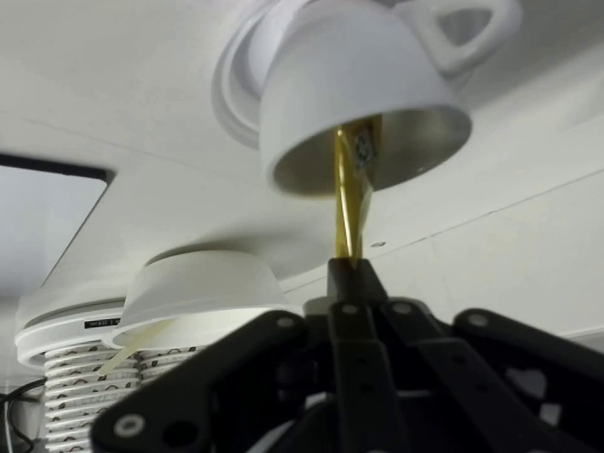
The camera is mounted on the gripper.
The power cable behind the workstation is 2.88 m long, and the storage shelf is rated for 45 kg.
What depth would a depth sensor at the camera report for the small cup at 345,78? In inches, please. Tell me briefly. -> Looks like 5in.
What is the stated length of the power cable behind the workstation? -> 2.88 m
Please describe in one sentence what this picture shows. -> A black gripper holds a shiny gold item at the mouth of a white cup with a handle, with another white vessel and a ribbed, patterned white object at the lower left.
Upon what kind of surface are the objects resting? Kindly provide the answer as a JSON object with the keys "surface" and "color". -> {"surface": "flat, smooth surface", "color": "white"}
